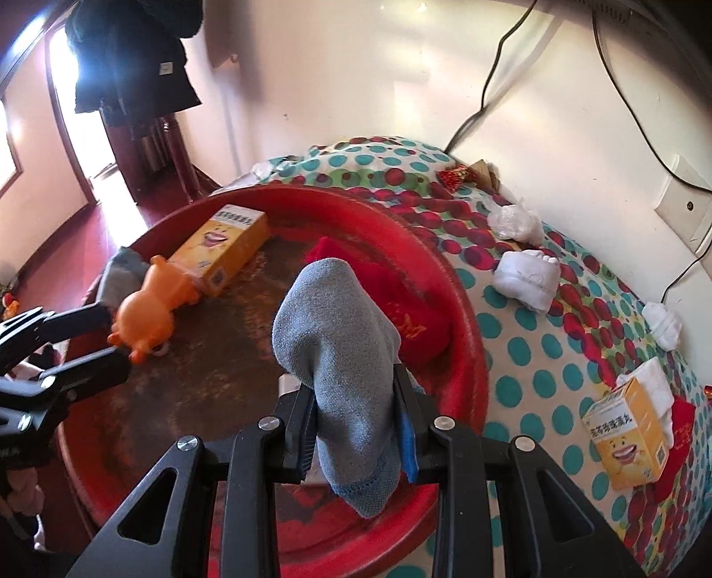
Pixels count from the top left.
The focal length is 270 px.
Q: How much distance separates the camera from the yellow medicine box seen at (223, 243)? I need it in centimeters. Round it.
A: 21cm
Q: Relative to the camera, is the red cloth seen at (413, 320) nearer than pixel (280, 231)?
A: Yes
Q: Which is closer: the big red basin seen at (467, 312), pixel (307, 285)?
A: Pixel (307, 285)
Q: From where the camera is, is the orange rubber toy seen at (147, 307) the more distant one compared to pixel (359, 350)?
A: Yes
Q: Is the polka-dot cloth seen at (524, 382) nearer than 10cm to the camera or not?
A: No
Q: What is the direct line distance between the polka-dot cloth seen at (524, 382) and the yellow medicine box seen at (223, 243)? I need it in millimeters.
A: 263mm
